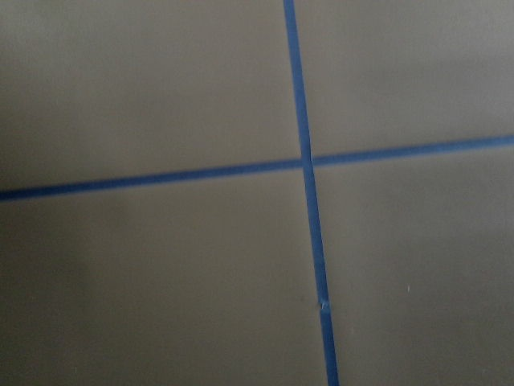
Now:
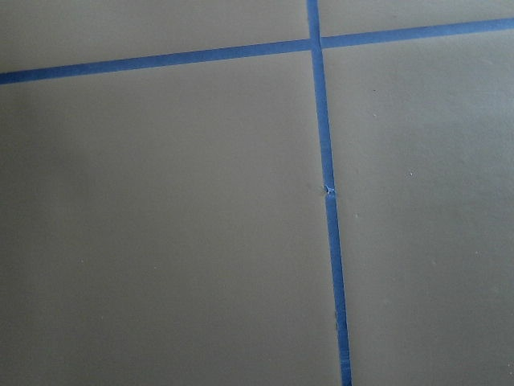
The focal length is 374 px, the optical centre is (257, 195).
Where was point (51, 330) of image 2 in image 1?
out of view
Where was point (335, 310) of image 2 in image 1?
[327, 372]
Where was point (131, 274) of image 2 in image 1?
[113, 333]
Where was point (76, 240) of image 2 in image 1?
[59, 297]
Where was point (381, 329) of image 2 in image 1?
out of view
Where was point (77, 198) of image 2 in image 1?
[60, 254]
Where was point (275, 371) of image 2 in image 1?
out of view
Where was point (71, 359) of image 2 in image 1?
out of view
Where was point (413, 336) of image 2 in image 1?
out of view
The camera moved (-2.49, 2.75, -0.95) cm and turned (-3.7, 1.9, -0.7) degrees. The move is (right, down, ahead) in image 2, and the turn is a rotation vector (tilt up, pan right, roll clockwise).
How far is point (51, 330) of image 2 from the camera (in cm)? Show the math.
Match in image 1: out of view, so can't triangulate
Depth by eye ~ 35.6 cm
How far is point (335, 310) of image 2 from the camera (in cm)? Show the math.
Match in image 1: (327, 372)
Lens distortion: small
Without the rotation = (327, 372) rotated by (3.7, -1.9, 0.7) degrees = (311, 343)
Disparity in y = 343 - 310 = 33 px
Pixels from centre = 343 - 195 = 148 px
Depth = (focal length * move down - pixels from centre * move ahead) / disparity = (374 * 2.75 - 148 * (-0.95)) / 33 = (1028.5 - (-140.6)) / 33 = 1169.1 / 33 = 35.4 cm
